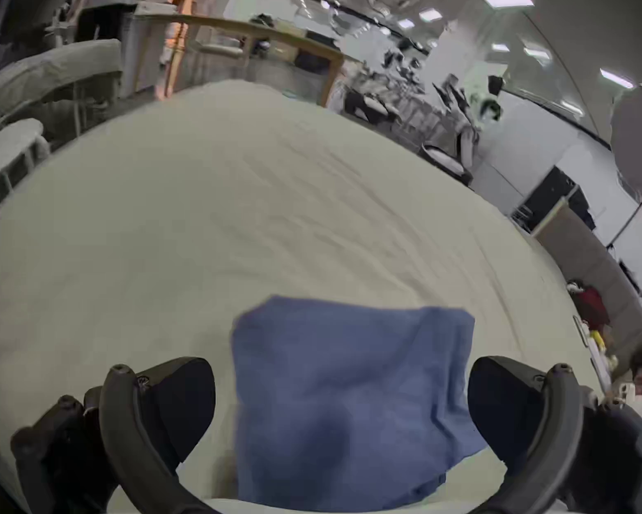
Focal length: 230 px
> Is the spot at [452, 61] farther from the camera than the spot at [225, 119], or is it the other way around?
the spot at [452, 61]
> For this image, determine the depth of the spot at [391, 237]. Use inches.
15.2 inches
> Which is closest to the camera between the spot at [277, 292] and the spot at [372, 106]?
the spot at [277, 292]
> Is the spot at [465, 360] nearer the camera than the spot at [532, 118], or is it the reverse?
the spot at [465, 360]
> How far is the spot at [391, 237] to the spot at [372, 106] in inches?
138.1 inches
